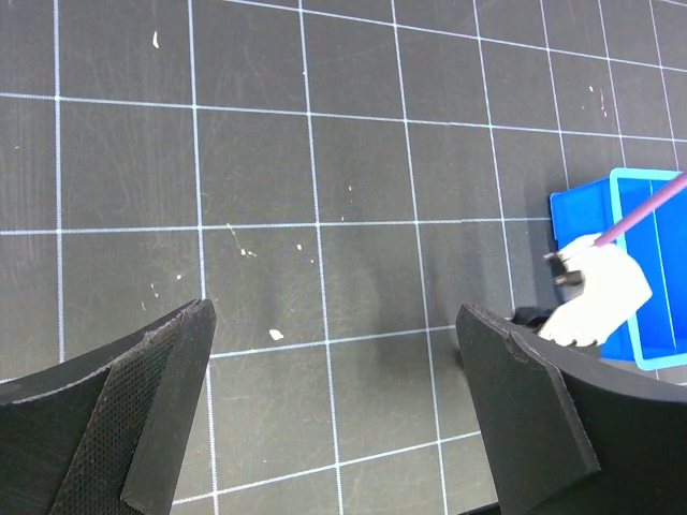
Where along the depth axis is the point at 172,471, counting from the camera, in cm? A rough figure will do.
11 cm

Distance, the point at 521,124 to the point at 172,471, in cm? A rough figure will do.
50 cm

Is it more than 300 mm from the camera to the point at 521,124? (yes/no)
yes

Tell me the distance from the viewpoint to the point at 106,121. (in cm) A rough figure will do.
34 cm

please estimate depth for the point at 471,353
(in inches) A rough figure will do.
5 in

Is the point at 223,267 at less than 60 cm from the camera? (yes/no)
yes

